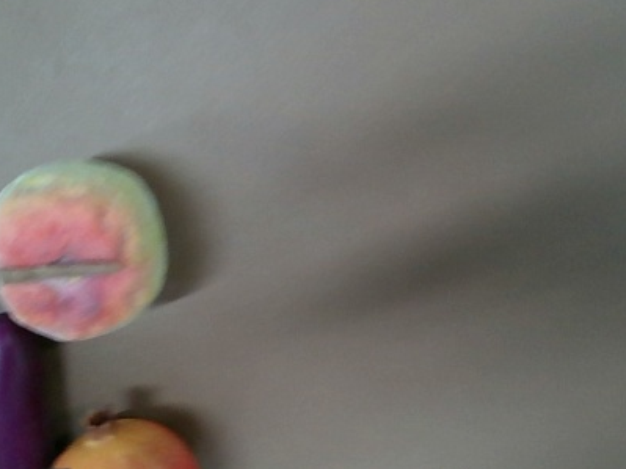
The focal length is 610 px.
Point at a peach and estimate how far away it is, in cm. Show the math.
Location: (76, 229)
Opposite edges: (56, 161), (99, 335)
Size in pixels = sqrt((99 - 56)**2 + (335 - 161)**2) = 179 px
Physical size ~ 7.6 cm
Distance from the camera = focal length * physical size / size in pixels = 610 * 7.6 / 179 = 25.9 cm
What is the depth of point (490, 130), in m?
0.28
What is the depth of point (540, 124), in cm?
27.8
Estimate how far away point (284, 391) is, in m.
0.33
